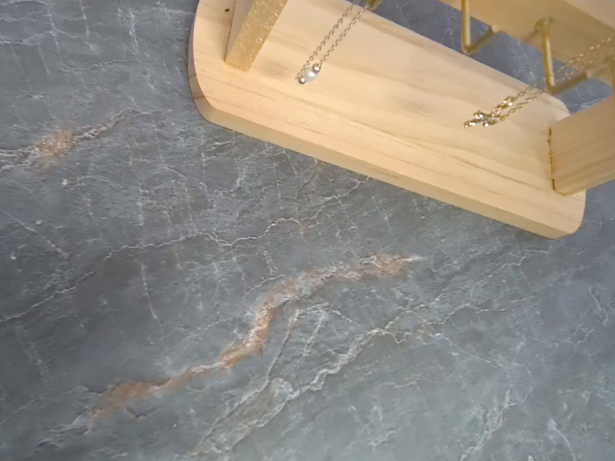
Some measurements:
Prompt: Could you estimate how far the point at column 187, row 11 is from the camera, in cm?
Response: about 21.8 cm

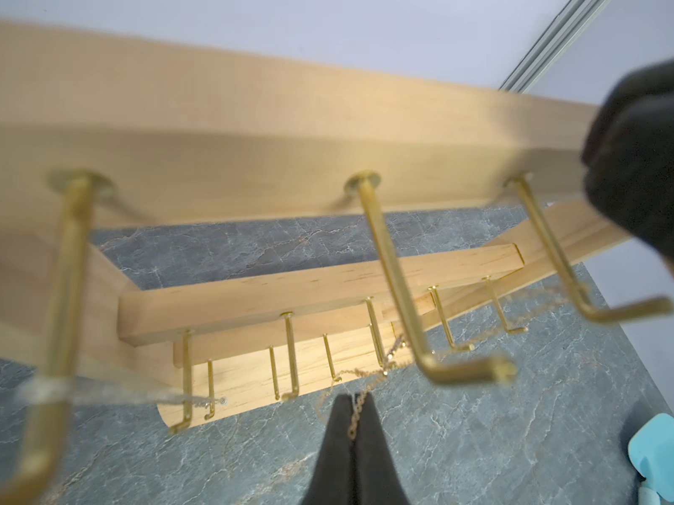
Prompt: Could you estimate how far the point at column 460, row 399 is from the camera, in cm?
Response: about 31.6 cm

